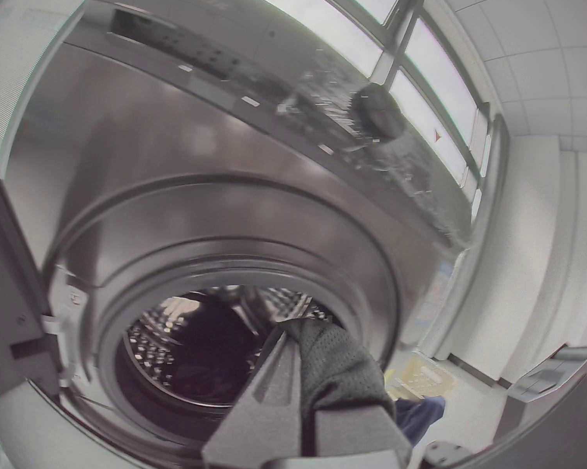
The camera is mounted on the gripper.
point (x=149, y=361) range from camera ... 0.338 meters
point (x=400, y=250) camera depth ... 0.223 meters
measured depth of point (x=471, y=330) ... 1.448 meters
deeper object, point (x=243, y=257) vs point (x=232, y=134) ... point (x=243, y=257)
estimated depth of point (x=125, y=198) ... 0.122 meters
